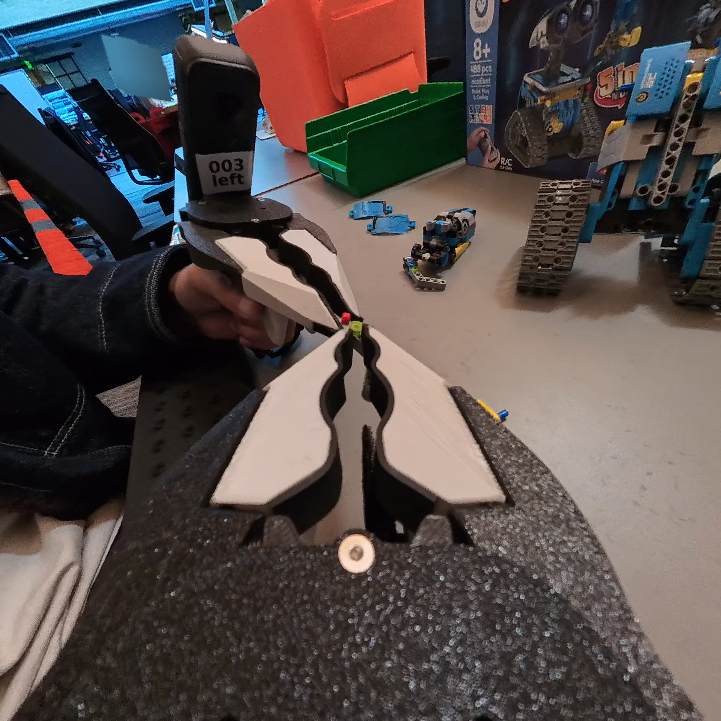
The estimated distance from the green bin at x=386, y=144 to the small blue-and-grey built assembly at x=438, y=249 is 11.8 inches.
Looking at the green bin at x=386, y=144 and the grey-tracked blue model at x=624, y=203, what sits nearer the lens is the grey-tracked blue model.
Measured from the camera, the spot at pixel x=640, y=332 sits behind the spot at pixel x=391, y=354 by 5.0 inches.
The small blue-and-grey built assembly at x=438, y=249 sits 13.1 inches from the camera.
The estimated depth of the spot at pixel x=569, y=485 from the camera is 7.0 inches.
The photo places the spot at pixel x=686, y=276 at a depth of 9.4 inches.
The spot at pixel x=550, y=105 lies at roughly 15.5 inches from the camera.
